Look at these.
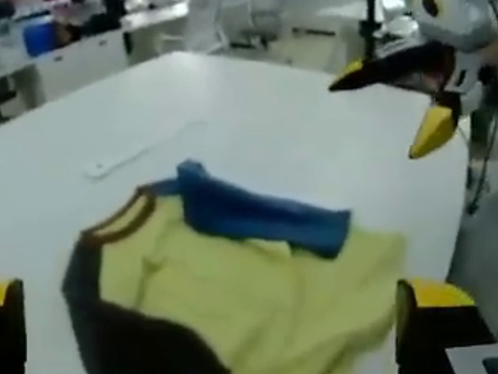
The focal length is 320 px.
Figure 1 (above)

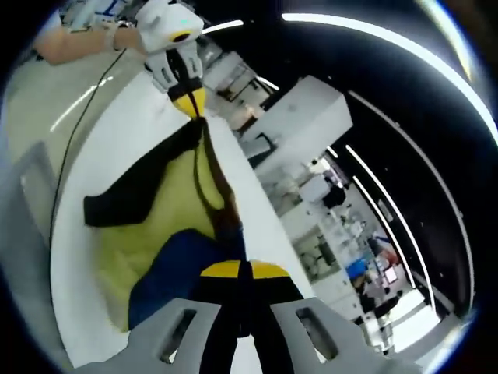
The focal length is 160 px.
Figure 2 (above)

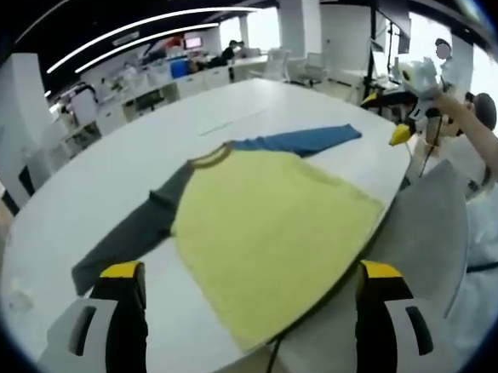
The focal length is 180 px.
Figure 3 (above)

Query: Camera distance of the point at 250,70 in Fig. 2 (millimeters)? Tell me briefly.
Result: Its depth is about 5669 mm.
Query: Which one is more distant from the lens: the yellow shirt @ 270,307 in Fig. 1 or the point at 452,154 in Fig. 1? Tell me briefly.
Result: It would be the point at 452,154 in Fig. 1.
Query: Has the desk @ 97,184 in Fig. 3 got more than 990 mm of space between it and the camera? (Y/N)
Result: N
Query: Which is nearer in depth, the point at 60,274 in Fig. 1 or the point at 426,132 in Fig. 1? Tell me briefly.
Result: Going with the point at 426,132 in Fig. 1.
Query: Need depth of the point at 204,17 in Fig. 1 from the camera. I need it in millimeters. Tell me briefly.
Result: Estimated at 2387 mm.
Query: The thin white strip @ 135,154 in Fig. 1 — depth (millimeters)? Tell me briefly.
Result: Its depth is about 606 mm.
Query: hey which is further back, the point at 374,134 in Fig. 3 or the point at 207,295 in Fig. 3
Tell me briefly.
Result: the point at 374,134 in Fig. 3
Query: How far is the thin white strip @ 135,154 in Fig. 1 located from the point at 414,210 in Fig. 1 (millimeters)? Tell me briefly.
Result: About 520 mm, straight-line.
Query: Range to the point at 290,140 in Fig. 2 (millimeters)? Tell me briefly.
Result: Maybe 2759 mm.
